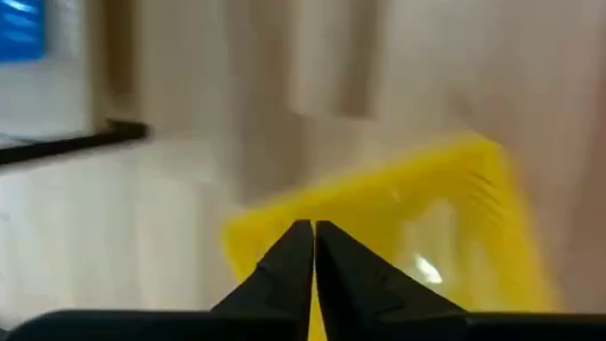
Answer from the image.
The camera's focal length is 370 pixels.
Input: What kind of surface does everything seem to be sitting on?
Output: A pale, wood-look surface
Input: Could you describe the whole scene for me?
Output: This is a very blurry view from a gripper, whose black fingers show at the bottom edge. A bright yellow open container sits at the lower right on a pale, wood-toned surface. There is a blue patch in the upper left corner and a dark bar-like shape at the left edge, but both are too blurred to identify.
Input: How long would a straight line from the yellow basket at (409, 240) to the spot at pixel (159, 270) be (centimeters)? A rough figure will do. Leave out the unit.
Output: 17
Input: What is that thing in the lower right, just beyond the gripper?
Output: A yellow basket or bin
